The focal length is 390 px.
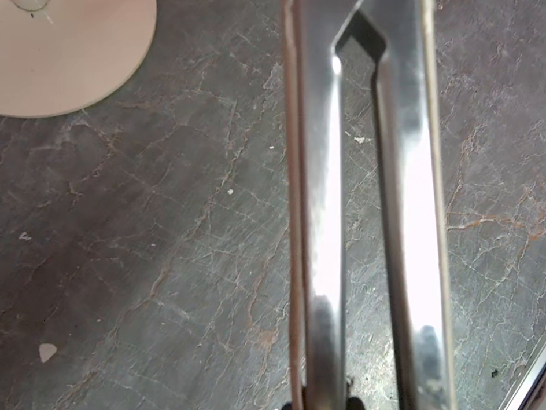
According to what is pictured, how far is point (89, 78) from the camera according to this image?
0.817ft

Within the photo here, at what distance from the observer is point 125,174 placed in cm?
24.6

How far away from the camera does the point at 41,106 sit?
0.798 feet

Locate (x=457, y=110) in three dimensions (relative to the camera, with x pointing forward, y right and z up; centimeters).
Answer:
(28.0, 14.1, 6.7)

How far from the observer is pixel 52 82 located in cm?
24.6

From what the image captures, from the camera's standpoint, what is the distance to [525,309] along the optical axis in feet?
0.86

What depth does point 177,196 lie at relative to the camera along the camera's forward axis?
24.8 cm

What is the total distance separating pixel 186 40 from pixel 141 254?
132 millimetres

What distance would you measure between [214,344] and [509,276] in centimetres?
20.9

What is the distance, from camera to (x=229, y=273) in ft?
0.80

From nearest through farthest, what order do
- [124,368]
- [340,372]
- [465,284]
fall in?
1. [340,372]
2. [124,368]
3. [465,284]

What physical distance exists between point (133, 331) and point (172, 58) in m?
0.16

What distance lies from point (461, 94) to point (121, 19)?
24.2cm

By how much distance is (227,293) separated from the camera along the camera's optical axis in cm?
24.2

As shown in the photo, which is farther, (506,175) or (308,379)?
(506,175)

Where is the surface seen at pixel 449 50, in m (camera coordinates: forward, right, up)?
(0.287, 0.138, 0.113)

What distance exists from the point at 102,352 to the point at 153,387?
3.3 cm

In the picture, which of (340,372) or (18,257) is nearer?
(340,372)

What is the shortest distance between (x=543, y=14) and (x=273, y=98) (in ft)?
0.82

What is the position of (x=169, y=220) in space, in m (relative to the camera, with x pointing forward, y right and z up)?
(0.245, -0.060, -0.008)

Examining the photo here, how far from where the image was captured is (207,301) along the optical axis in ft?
0.79

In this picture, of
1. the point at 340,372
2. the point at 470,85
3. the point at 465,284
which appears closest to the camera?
the point at 340,372

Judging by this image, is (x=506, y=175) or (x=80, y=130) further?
(x=506, y=175)
